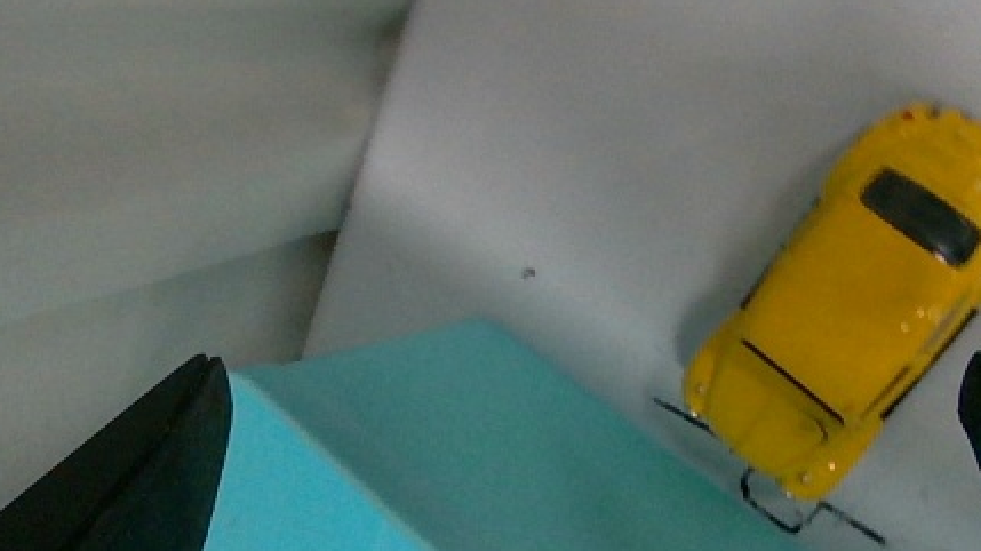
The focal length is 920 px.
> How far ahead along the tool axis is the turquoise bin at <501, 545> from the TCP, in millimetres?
53 millimetres
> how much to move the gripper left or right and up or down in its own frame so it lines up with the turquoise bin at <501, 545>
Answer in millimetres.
left by 8 millimetres / down by 101 millimetres
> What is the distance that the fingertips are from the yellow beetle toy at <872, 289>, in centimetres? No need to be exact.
12 centimetres
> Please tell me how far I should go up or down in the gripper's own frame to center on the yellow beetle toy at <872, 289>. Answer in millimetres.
down by 54 millimetres
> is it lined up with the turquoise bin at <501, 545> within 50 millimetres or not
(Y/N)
N
